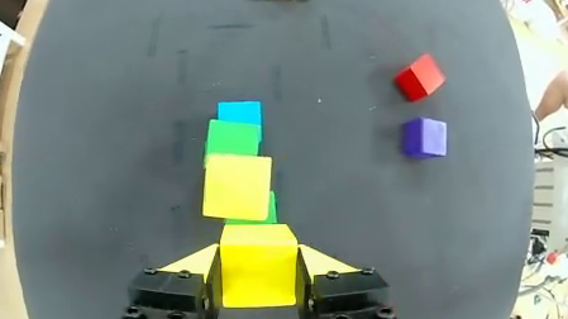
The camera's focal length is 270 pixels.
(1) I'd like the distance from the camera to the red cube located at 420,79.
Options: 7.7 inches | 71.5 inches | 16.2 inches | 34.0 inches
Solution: 7.7 inches
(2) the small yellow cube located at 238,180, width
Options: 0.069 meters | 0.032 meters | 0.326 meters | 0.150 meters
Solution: 0.032 meters
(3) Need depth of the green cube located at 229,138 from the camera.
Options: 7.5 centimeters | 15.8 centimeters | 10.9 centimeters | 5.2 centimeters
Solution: 15.8 centimeters
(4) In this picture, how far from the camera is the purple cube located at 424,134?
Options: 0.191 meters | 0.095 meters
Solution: 0.191 meters
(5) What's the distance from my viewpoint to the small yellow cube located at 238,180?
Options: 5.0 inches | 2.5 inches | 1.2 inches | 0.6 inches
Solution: 5.0 inches
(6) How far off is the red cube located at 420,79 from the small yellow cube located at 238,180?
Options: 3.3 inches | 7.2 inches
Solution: 7.2 inches
